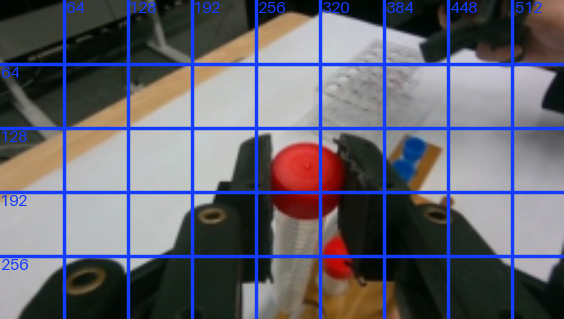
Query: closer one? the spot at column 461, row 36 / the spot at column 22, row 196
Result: The spot at column 461, row 36 is nearer.
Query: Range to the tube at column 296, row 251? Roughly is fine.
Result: The tube at column 296, row 251 sits about 114 mm away.
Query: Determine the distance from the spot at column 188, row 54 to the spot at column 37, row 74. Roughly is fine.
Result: Just about 795 mm.
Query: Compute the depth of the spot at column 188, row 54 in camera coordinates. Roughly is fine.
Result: Estimated at 1889 mm.
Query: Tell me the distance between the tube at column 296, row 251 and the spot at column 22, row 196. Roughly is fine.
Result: Roughly 409 mm.
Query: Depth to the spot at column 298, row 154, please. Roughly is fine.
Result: Roughly 94 mm.
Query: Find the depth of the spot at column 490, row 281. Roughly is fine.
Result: 54 mm from the camera.
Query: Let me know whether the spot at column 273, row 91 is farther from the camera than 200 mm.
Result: Yes.
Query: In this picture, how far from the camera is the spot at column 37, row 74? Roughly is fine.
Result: 1719 mm.
